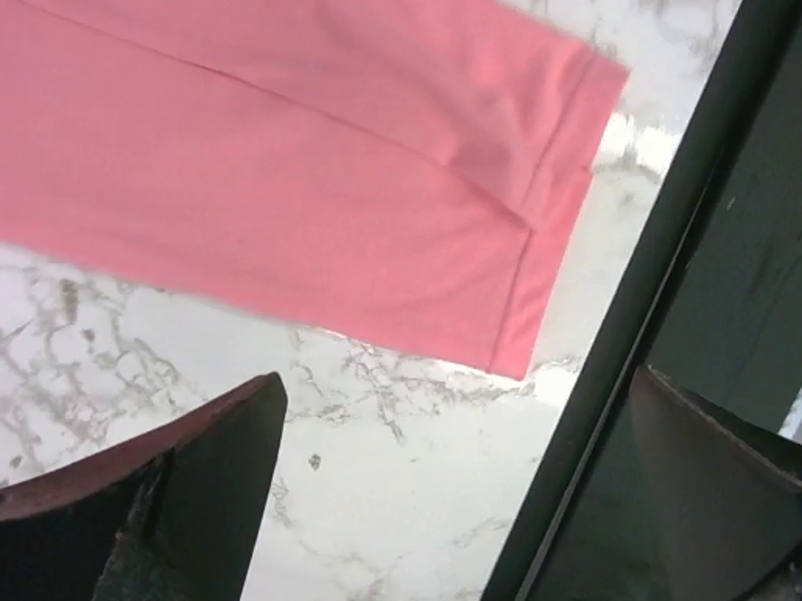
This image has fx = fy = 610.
> Estimate the distance between the camera and the pink cloth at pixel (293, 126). (in mm)
333 millimetres, roughly.
> Give the horizontal offset in the image from the fingertips to the pink cloth. (in mm)
Just about 89 millimetres to the left.
